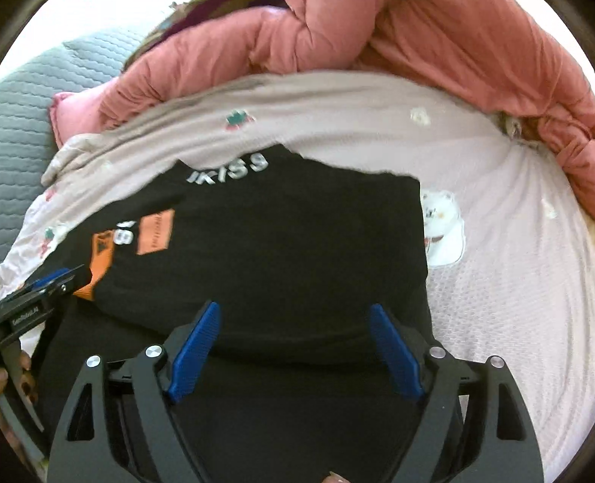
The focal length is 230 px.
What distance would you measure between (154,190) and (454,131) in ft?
1.380

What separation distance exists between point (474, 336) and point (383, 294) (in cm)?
8.0

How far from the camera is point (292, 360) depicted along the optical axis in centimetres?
12.5

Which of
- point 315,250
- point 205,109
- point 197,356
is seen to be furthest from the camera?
point 205,109

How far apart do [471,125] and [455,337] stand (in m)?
0.344

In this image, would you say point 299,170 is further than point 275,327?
Yes

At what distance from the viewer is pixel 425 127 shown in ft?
0.884

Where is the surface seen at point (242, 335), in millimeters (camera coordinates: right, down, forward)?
(-35, 59, 135)

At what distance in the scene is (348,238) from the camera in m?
0.171

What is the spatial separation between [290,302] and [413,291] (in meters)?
0.083

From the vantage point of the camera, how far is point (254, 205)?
20.3cm

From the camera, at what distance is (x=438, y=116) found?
0.920 feet

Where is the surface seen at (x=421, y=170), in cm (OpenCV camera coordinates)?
(13.5, -7.8, 22.0)

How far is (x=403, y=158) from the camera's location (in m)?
0.231

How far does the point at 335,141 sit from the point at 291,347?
22.5 cm

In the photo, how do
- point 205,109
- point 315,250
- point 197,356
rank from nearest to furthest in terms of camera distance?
1. point 197,356
2. point 315,250
3. point 205,109

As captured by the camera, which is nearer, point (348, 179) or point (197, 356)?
point (197, 356)

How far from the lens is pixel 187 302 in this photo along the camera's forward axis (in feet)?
0.503

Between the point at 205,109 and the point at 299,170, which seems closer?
the point at 299,170

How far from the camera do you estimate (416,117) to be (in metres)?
0.284

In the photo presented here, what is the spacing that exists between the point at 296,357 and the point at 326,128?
25.7 cm

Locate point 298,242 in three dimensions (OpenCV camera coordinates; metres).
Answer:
(0.000, 0.001, 0.175)

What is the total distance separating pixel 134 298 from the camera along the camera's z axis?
0.158 meters
